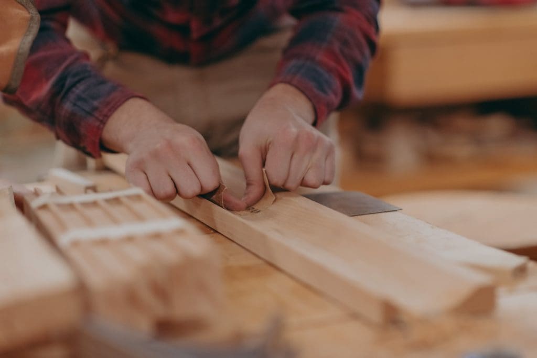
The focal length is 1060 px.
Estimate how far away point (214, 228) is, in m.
1.359
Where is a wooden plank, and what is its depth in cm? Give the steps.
Location: (343, 256)
Edges: (104, 160), (491, 310)
Span in the image = √((491 − 104)² + (310 − 160)²) = 415 px
True span ≈ 45.7 cm
Distance = focal length × true span ÷ span in the image = 1060 × 45.7 ÷ 415 = 116.7 cm
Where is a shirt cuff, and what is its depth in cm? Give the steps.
Location: (103, 119)
Edges: (85, 152), (125, 87)
Span in the image = √((125 − 85)² + (152 − 87)²) = 76 px
True span ≈ 10.7 cm
Distance = focal length × true span ÷ span in the image = 1060 × 10.7 ÷ 76 = 149.2 cm
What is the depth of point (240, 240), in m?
1.298
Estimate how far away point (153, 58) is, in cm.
176.4
